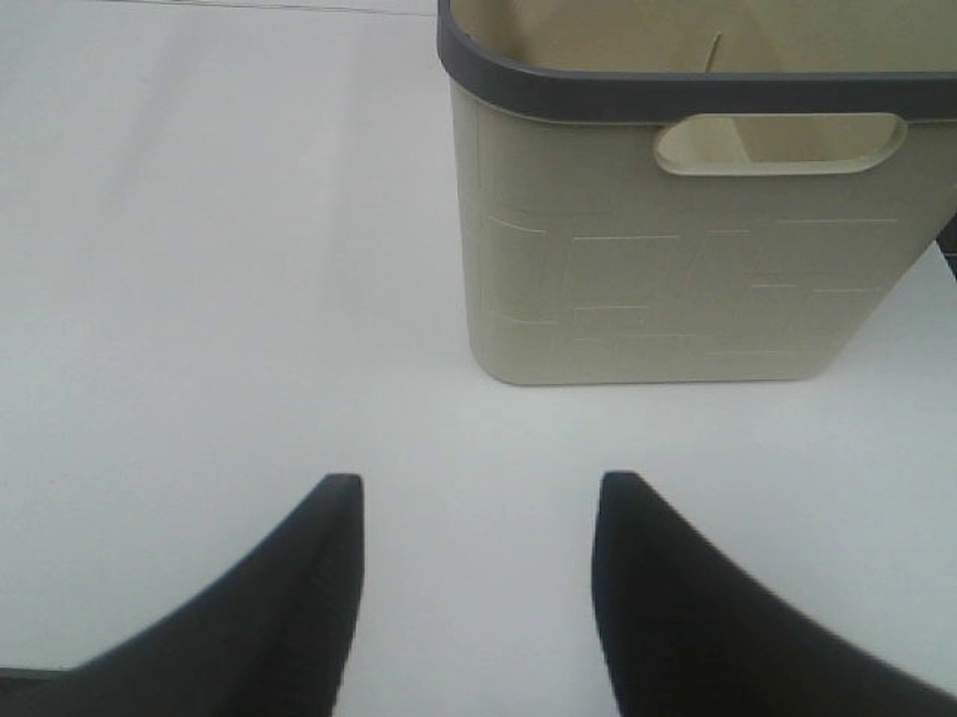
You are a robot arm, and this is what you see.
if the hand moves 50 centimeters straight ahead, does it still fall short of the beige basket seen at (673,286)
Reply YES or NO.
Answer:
NO
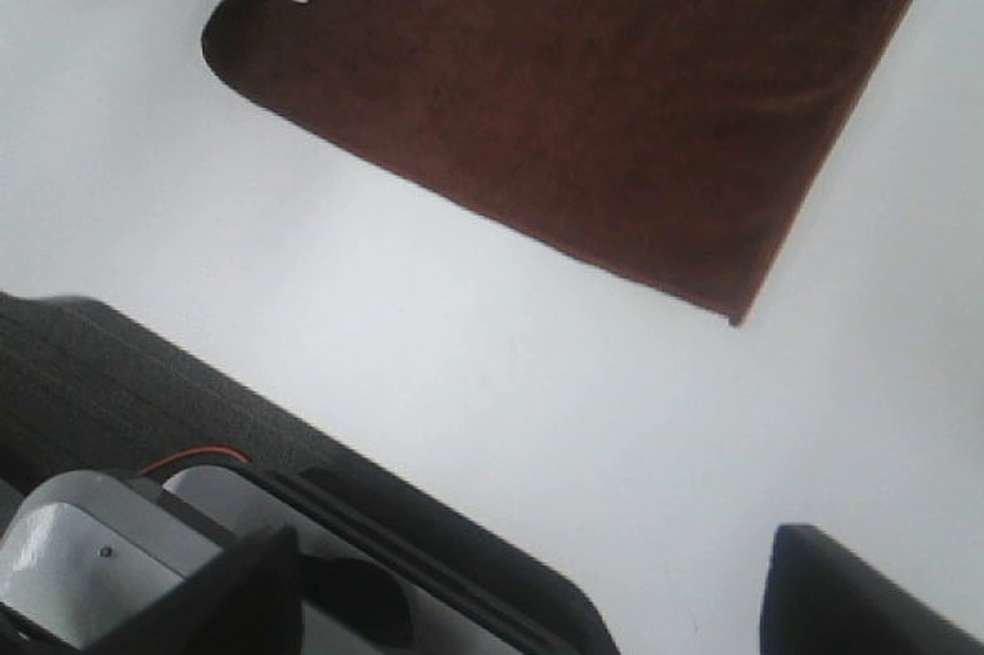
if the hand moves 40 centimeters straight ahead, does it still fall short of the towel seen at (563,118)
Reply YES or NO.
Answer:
NO
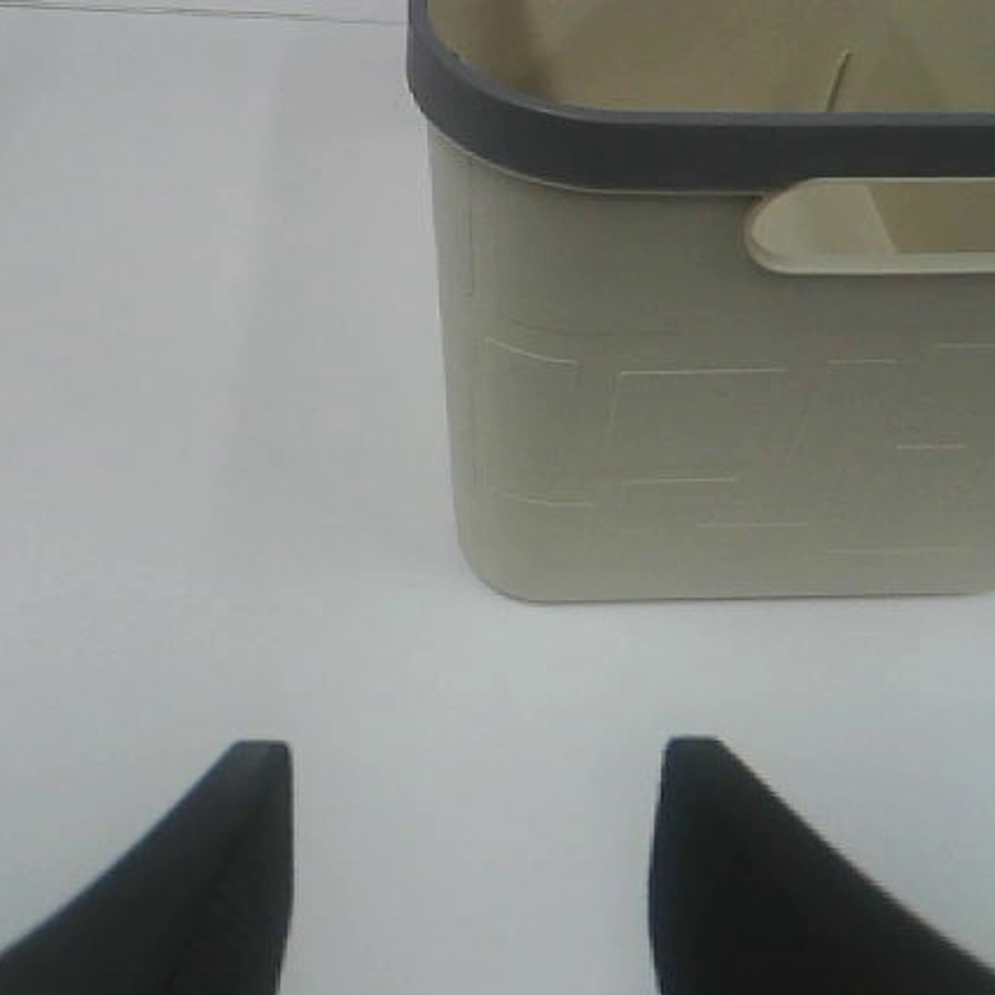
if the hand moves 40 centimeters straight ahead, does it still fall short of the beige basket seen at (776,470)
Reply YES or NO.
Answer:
NO
